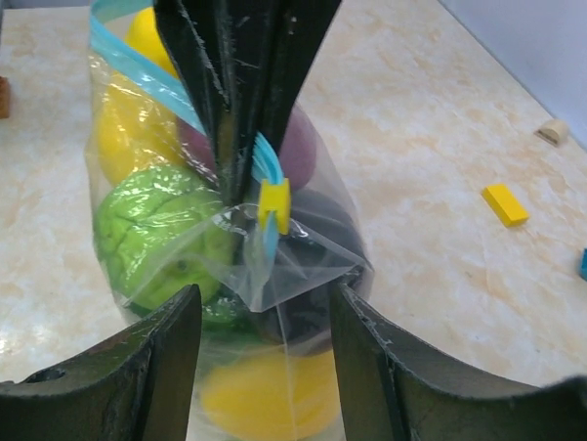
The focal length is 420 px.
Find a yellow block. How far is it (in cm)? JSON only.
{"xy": [503, 202], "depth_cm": 45.6}
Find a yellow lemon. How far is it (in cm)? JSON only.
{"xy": [270, 403], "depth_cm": 20.0}
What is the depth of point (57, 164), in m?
0.435
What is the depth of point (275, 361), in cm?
18.2
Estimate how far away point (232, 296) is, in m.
0.168
